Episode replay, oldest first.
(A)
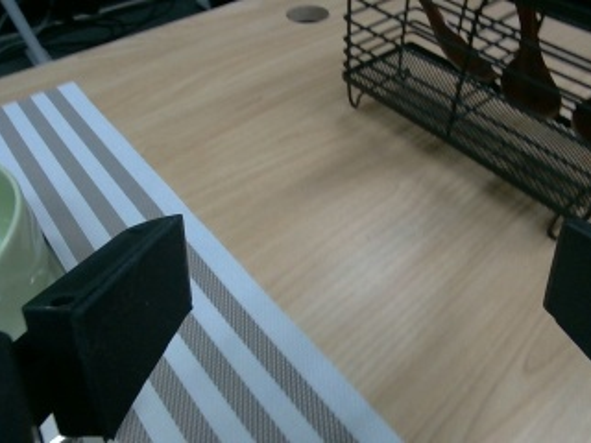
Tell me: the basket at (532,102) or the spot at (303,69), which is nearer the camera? the basket at (532,102)
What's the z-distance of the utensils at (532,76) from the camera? 235 mm
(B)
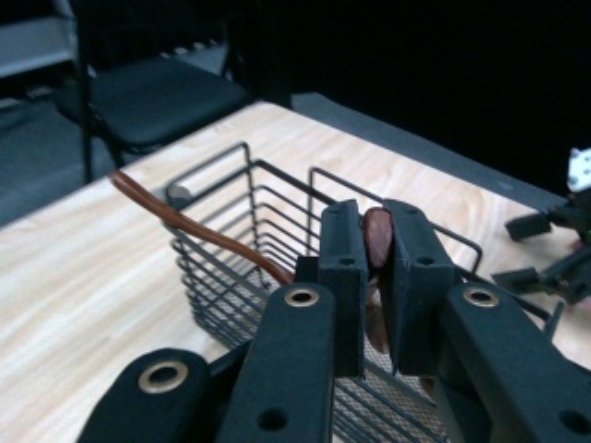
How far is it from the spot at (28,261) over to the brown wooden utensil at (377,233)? 397 mm
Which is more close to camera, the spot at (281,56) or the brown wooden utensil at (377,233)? the brown wooden utensil at (377,233)
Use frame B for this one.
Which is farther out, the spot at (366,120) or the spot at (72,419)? the spot at (366,120)
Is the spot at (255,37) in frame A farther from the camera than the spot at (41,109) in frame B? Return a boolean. false
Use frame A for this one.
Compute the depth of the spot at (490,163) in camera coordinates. 259 mm
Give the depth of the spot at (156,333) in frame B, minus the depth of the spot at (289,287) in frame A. 101 mm
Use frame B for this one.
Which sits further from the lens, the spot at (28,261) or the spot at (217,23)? the spot at (217,23)
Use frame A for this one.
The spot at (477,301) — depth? 214 mm
